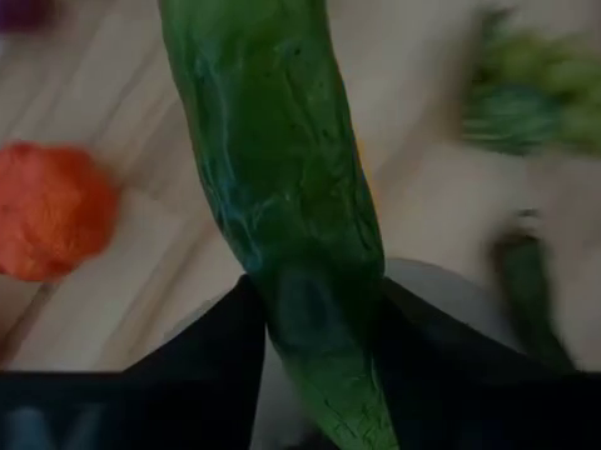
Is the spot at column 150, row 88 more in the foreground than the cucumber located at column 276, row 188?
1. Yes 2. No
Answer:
2.
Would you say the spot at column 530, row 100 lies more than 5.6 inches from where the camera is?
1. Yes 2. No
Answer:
1.
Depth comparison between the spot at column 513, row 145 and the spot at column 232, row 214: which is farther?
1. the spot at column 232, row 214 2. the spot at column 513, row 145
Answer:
2.
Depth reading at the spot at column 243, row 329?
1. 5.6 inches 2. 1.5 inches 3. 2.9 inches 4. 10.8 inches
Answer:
3.
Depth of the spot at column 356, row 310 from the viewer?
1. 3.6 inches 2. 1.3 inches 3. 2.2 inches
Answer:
1.
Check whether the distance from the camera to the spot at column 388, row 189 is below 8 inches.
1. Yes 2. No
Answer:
2.
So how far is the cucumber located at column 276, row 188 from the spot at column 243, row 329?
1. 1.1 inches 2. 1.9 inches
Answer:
1.
